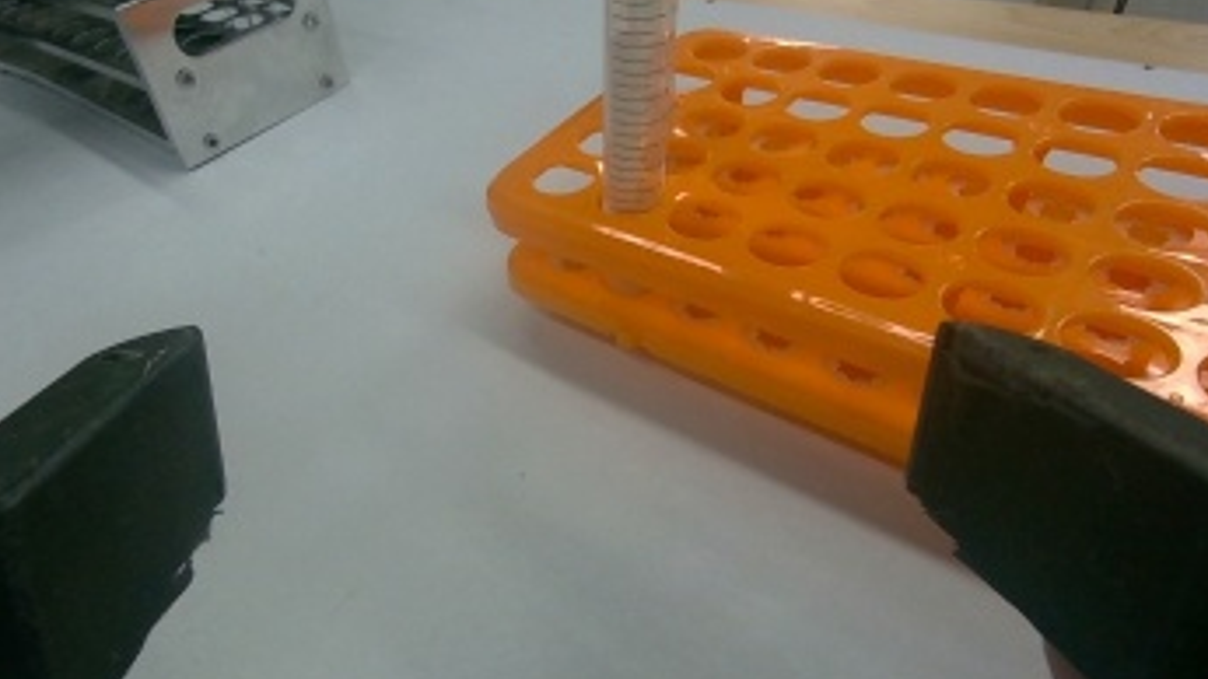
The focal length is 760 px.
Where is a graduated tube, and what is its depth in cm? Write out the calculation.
Location: (642, 75)
Edges: (604, 78), (674, 78)
Size in the image = 674 - 604 = 70 px
Actual size ≈ 1.6 cm
Distance = focal length * actual size / size in the image = 760 * 1.6 / 70 = 17.4 cm
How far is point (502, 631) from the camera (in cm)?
17.4
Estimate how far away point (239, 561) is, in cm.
19.7
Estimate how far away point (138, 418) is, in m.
0.07
